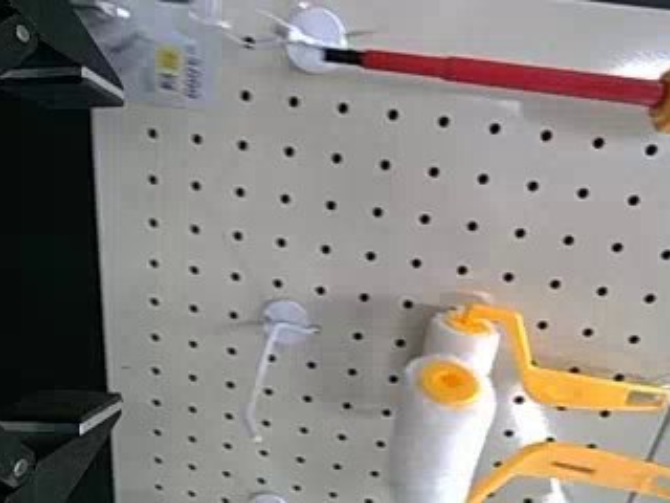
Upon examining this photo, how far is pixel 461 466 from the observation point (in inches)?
8.30

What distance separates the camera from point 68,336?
0.38 metres

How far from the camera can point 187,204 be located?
0.963 ft

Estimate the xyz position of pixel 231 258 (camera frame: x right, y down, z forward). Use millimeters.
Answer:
(-69, 5, 302)

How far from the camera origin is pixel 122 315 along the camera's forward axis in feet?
1.07

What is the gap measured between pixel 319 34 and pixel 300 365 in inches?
8.48

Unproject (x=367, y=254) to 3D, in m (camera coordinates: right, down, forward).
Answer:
(0.021, 0.002, 0.294)

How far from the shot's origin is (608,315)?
28.7 centimetres

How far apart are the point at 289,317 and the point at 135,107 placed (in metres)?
0.17

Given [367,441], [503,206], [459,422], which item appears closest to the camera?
[459,422]

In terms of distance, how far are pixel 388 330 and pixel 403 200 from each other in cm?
9.0

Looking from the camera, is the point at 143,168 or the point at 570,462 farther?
the point at 143,168

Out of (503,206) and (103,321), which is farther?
(103,321)

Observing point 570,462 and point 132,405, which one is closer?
point 570,462

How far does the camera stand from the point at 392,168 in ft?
0.89

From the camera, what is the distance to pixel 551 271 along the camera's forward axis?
0.28 meters

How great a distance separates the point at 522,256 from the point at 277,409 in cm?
20.4

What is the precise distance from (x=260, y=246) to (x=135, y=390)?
0.530 ft

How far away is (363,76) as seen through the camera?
0.844 feet

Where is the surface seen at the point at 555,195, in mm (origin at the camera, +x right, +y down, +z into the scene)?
(130, -33, 267)

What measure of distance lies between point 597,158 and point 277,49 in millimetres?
194

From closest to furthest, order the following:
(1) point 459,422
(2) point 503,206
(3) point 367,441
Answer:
(1) point 459,422 → (2) point 503,206 → (3) point 367,441

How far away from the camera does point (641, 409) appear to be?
0.29 metres
